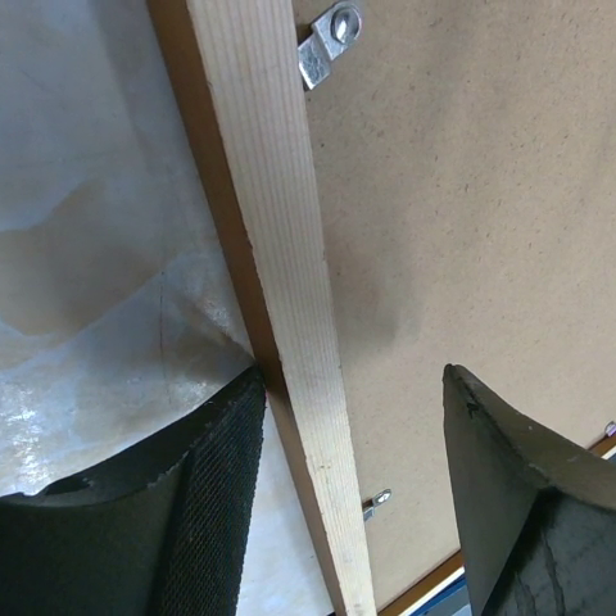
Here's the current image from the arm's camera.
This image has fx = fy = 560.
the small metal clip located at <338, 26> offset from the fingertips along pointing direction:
24 millimeters
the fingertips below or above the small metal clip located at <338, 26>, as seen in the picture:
below
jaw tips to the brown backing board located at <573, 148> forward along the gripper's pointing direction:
62 millimeters
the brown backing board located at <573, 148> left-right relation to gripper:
right
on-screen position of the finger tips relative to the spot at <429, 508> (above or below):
above
